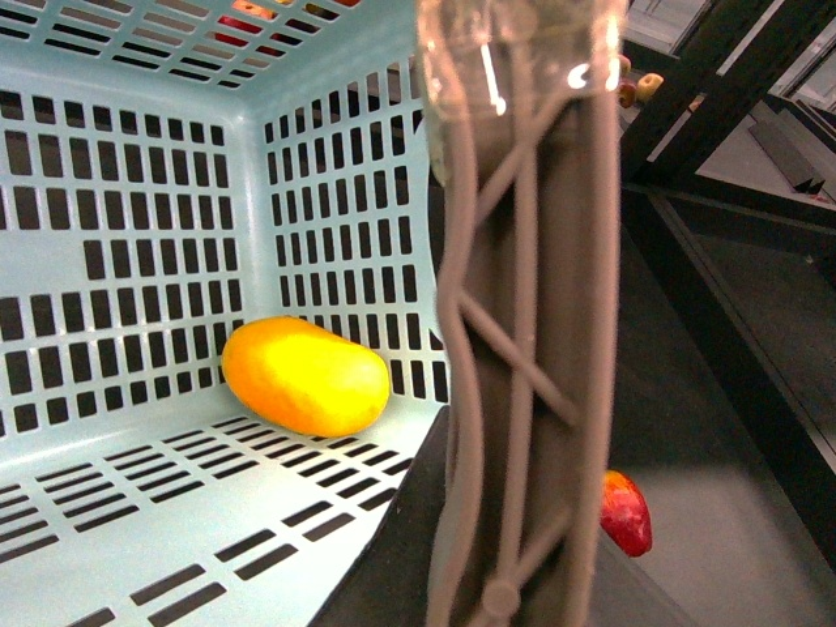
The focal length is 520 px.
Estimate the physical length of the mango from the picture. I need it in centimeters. I'd guess 10.0 centimetres.
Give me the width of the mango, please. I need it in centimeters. Something like 5.9 centimetres.
